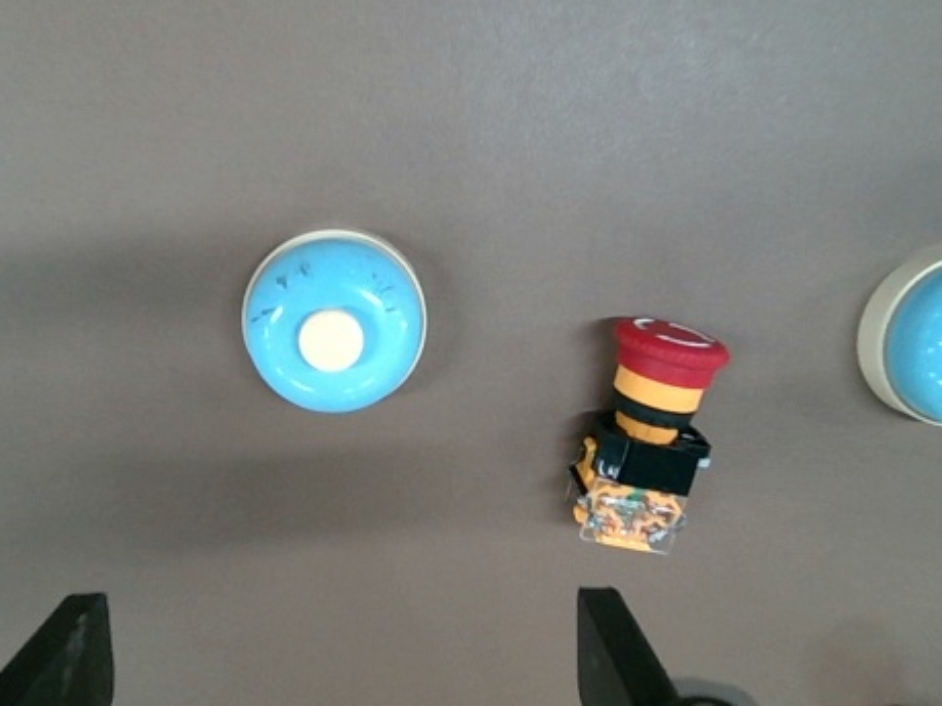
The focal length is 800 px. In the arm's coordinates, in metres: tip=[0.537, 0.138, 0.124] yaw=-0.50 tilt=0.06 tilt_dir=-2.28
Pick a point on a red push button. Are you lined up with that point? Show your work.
Red push button: pixel (650, 434)
Spot straight below the gripper: (366, 417)
Gap right in the picture ≈ 0.097 m
Gap up in the picture ≈ 0.000 m
Picture right, in the arm's axes = (cos(yaw), sin(yaw)) = (cos(-0.50), sin(-0.50)) = (0.878, -0.479)
Picture up, in the arm's axes = (-sin(yaw), cos(yaw)) = (0.479, 0.878)
Move = gap right * picture right + gap up * picture up = 0.097 * (0.878, -0.479) + 0.000 * (0.479, 0.878) = (0.085, -0.046) m
Goal = tip + move = (0.537, 0.138) + (0.085, -0.046) = (0.622, 0.092) m
Length of the move = sqrt(0.085^2 + (-0.046)^2) = 0.097 m
Lined up (within 0.02 m)? 0.097 >= 0.02, so no
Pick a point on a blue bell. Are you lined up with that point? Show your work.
Blue bell: pixel (332, 324)
Spot straight below the gripper: (366, 417)
Gap right in the picture ≈ -0.007 m
Gap up in the picture ≈ 0.043 m
Picture right, in the arm's axes = (cos(yaw), sin(yaw)) = (cos(-0.50), sin(-0.50)) = (0.878, -0.479)
Picture up, in the arm's axes = (-sin(yaw), cos(yaw)) = (0.479, 0.878)
Move = gap right * picture right + gap up * picture up = -0.007 * (0.878, -0.479) + 0.043 * (0.479, 0.878) = (0.014, 0.041) m
Goal = tip + move = (0.537, 0.138) + (0.014, 0.041) = (0.551, 0.179) m
Length of the move = sqrt(0.014^2 + 0.041^2) = 0.043 m
Lined up (within 0.02 m)? 0.043 >= 0.02, so no
